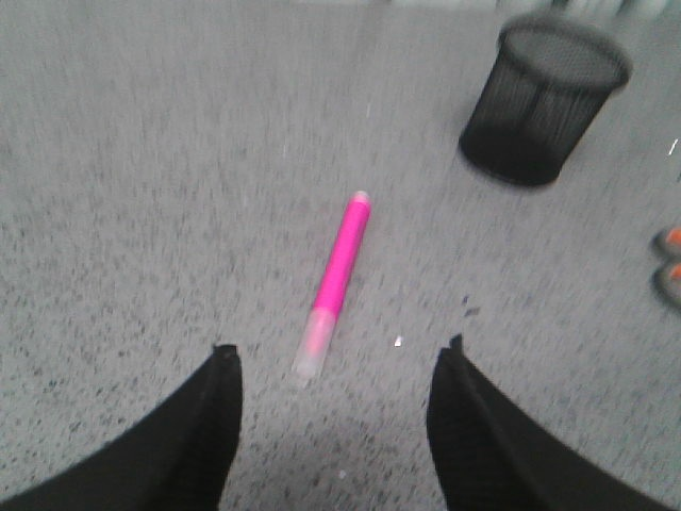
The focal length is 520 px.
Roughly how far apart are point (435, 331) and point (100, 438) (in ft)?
0.592

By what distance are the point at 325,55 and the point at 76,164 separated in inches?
9.21

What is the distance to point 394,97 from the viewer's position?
0.448m

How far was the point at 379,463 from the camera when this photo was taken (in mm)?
254

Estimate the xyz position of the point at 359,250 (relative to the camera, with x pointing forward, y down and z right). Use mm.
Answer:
(335, 10, 11)

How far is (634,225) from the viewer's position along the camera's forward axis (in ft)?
1.288

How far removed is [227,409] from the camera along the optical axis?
9.8cm

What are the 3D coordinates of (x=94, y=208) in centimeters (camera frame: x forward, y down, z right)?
(32.2, -1.6, -15.1)

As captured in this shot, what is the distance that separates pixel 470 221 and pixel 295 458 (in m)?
0.199

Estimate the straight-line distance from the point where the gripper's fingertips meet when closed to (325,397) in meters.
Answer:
0.162

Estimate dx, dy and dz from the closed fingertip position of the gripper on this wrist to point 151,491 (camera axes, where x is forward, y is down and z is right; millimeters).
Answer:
(-53, -2, -22)

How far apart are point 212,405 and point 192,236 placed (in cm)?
24.4

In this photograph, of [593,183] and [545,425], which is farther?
[593,183]

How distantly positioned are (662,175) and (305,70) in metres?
0.310

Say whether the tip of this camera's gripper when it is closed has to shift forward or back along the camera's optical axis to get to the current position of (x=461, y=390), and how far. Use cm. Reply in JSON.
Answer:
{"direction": "back", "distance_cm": 2.2}

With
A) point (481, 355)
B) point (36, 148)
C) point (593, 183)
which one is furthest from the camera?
point (593, 183)

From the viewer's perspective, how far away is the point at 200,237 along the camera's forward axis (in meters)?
0.321

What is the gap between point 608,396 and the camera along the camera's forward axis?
29.6cm

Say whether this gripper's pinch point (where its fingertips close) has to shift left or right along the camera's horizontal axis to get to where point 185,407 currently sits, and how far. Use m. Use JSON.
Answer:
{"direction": "left", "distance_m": 0.025}

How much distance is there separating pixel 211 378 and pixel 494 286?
268 mm

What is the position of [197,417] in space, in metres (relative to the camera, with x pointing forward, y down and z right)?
(0.082, 0.028, -0.022)

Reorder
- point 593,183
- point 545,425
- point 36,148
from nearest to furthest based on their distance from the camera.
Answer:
1. point 545,425
2. point 36,148
3. point 593,183

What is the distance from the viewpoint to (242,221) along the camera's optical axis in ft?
1.097

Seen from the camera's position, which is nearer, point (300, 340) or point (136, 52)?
point (300, 340)

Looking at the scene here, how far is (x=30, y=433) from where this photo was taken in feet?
0.780

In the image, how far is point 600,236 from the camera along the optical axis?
0.379 meters

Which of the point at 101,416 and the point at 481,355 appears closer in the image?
the point at 101,416
